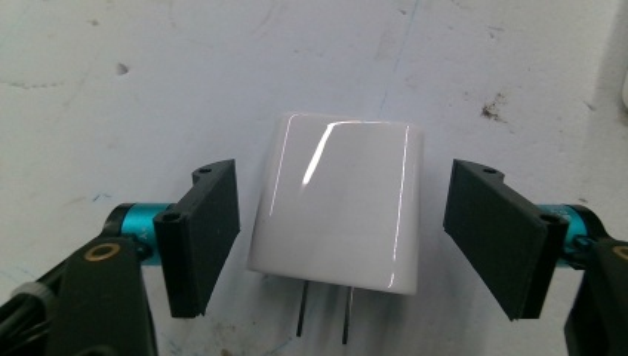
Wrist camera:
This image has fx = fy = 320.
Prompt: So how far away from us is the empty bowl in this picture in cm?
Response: I don't see the empty bowl anywhere in the frame.

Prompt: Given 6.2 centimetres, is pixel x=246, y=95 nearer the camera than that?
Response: no

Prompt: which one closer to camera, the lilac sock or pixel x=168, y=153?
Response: I can't answer that: there isn't a lilac sock in the photo.

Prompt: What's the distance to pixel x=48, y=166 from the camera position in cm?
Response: 13.2 centimetres

